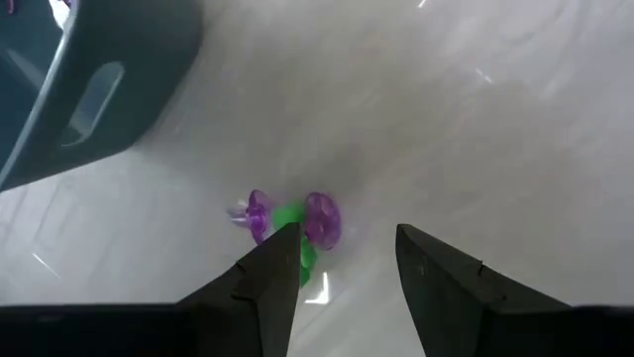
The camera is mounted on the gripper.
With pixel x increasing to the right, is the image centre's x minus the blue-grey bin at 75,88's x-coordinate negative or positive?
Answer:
positive
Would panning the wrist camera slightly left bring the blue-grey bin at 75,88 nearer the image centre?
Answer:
yes
